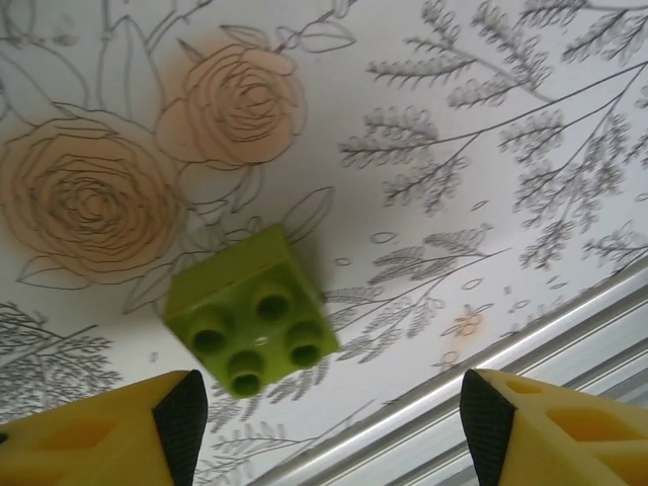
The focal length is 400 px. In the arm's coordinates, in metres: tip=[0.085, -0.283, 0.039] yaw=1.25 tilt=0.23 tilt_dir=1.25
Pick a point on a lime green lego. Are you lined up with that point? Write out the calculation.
Lime green lego: at (251, 322)
Spot straight below the gripper: (327, 364)
Error right in the image ≈ -0.018 m
Error up in the image ≈ 0.015 m
Image right, in the arm's axes = (cos(yaw), sin(yaw)) = (cos(1.25), sin(1.25)) = (0.315, 0.949)
Image up, in the arm's axes = (-sin(yaw), cos(yaw)) = (-0.949, 0.315)
Move = error right × image right + error up × image up = -0.018 × (0.315, 0.949) + 0.015 × (-0.949, 0.315) = (-0.020, -0.012) m
Target = tip + move = (0.085, -0.283) + (-0.020, -0.012) = (0.065, -0.295) m
Length of the move = √((-0.020)² + (-0.012)²) = 0.023 m
Lined up (within 0.02 m)? 0.023 ≥ 0.02, so no
